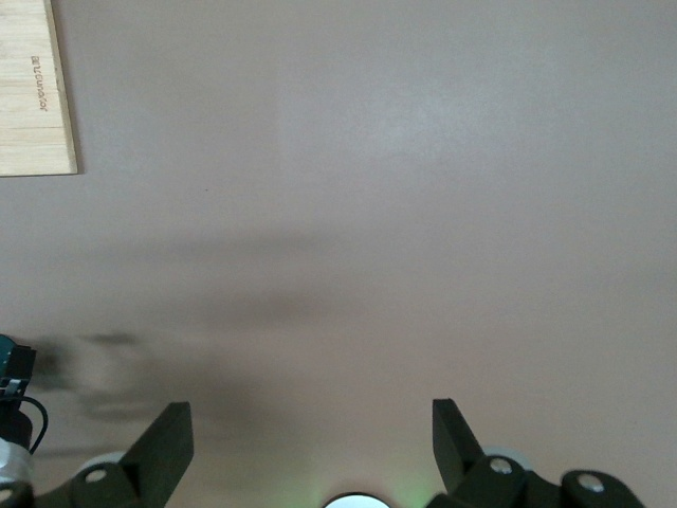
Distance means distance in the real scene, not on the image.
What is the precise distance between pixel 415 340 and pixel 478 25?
1.475 ft

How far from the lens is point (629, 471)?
2.208 ft

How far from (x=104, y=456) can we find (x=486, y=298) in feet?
2.23

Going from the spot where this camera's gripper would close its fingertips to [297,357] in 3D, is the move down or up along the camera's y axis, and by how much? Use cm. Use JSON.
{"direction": "down", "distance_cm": 9.9}

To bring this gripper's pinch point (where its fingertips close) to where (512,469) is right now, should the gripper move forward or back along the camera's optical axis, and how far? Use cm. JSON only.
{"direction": "back", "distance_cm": 6.2}

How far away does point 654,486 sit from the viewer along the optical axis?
0.68 m

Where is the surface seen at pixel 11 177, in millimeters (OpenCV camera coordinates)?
(-476, -113, 585)

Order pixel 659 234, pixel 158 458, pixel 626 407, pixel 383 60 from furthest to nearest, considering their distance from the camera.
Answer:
1. pixel 626 407
2. pixel 659 234
3. pixel 383 60
4. pixel 158 458

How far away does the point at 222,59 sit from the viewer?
55.1 centimetres

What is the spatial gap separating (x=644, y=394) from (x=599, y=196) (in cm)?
33.1

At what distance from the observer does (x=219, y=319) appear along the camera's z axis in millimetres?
628

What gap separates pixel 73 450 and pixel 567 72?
0.96 meters

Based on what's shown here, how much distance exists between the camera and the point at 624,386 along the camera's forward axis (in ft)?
2.10

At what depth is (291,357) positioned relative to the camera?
0.64 meters

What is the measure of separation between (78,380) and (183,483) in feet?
0.80

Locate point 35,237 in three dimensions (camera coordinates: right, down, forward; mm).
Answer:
(-456, -27, 605)

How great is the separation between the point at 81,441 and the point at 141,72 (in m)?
0.60

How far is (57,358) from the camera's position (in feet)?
2.12

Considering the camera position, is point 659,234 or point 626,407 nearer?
point 659,234

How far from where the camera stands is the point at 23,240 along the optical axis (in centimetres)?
60.6

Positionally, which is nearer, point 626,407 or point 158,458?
point 158,458

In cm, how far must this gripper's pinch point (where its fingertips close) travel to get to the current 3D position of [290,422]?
54.7

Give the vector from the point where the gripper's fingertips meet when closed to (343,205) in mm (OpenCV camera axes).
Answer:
(14, -131, 426)

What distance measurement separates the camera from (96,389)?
25.81 inches

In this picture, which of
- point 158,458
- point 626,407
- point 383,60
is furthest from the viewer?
point 626,407

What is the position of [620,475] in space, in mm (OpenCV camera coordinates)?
(464, 366, 675)

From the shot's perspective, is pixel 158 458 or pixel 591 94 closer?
pixel 158 458
